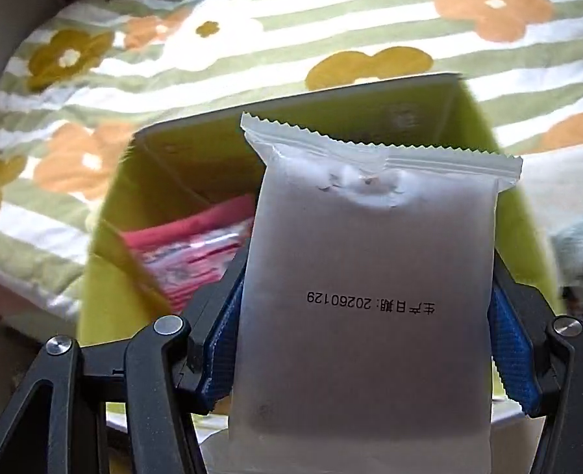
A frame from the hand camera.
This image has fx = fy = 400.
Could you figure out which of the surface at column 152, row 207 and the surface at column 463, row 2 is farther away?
the surface at column 463, row 2

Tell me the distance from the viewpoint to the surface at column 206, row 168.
38.7 cm

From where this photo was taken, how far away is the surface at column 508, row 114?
59.8 cm

